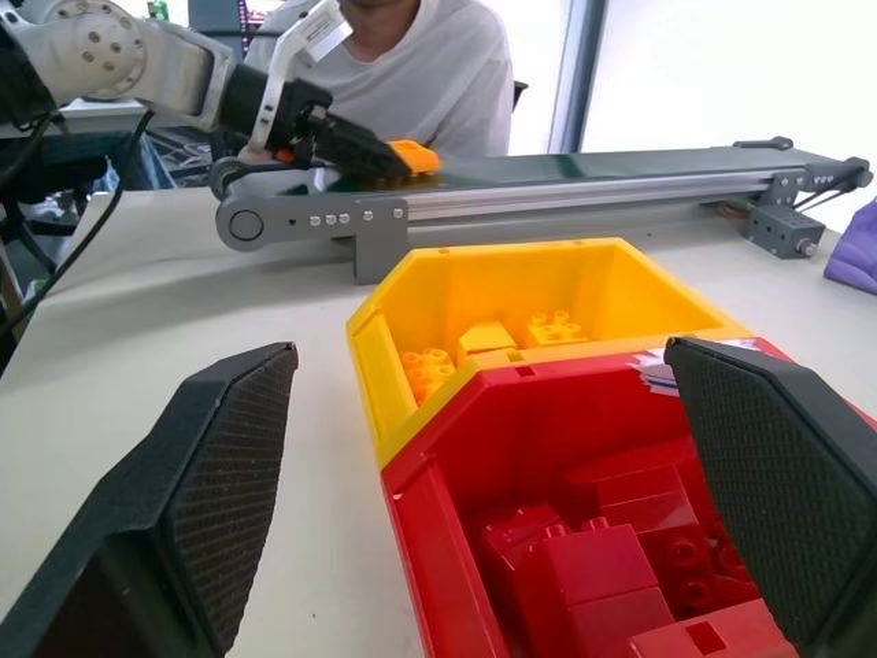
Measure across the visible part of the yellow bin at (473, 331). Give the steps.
Real size ≈ 18.0 cm
Endpoints: (358, 373), (659, 266)
Size in the image = √((659 - 358)² + (373 - 266)²) = 319 px
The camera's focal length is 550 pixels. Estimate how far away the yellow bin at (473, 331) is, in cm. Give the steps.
Distance = focal length · real size / size in the image = 550 · 18.0 / 319 = 31.0 cm
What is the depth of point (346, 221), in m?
0.41
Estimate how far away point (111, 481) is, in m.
0.06
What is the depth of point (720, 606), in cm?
16.6
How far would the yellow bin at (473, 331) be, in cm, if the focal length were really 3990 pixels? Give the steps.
Distance = focal length · real size / size in the image = 3990 · 18.0 / 319 = 225.1 cm
